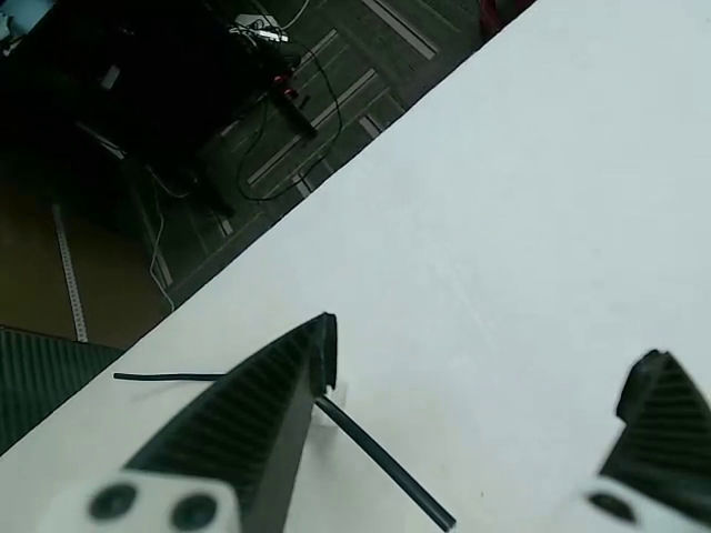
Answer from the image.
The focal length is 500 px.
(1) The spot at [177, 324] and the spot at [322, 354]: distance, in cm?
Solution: 31.1 cm
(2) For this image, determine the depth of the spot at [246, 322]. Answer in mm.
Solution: 373 mm
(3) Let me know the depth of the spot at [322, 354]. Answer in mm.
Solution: 126 mm
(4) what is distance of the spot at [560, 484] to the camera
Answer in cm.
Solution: 25.0 cm
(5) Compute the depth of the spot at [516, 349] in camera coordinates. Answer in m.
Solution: 0.280 m
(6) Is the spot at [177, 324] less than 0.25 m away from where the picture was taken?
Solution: no
